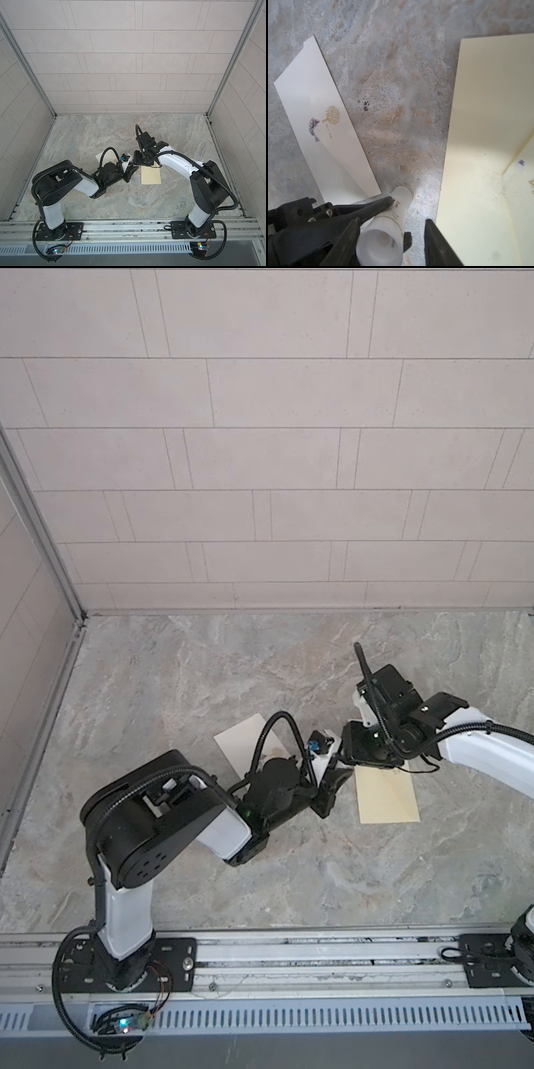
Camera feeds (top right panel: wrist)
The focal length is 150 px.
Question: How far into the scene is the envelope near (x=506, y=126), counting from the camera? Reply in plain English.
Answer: From the viewpoint of this photo, the envelope near (x=506, y=126) is 13.1cm away.

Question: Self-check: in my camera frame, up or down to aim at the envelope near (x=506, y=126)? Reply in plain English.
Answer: To face the envelope near (x=506, y=126) head-on, the arm should shift in its camera frame up.

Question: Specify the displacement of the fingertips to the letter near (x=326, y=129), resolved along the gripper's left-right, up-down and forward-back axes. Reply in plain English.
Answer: Relative to the jaws and in their own frame, the letter near (x=326, y=129) is 9.0cm to the left, 0.7cm up and 14.4cm forward.

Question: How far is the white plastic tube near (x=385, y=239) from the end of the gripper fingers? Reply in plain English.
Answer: Distance from the fingertips to the white plastic tube near (x=385, y=239): 1.3cm.

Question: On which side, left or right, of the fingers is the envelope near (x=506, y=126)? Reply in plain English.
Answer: To bring the tool in line with the envelope near (x=506, y=126), nudge it right.

